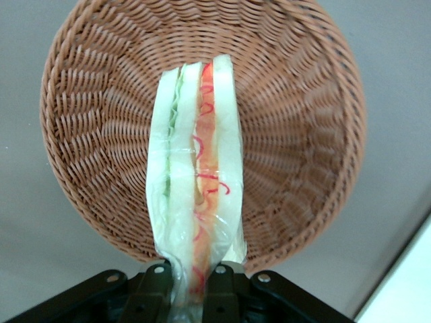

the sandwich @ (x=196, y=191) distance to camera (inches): 5.1
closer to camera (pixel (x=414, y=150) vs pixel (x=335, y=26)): pixel (x=335, y=26)
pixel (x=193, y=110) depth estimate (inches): 5.8
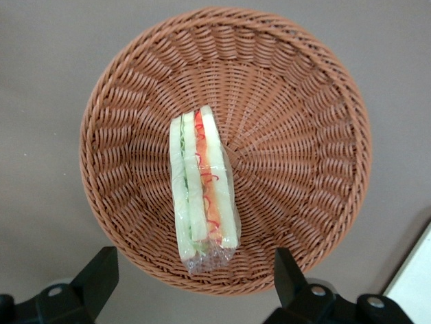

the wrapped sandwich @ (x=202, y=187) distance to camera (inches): 9.0
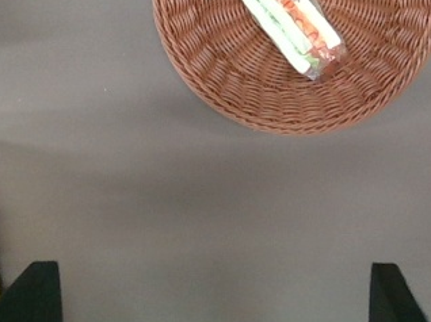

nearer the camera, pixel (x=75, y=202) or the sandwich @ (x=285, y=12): sandwich @ (x=285, y=12)
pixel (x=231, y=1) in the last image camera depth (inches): 21.8
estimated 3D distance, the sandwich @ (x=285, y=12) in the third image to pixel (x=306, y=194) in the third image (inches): 9.7
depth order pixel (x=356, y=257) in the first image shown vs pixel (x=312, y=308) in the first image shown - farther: pixel (x=356, y=257) in the first image shown
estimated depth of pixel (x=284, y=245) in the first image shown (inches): 10.1
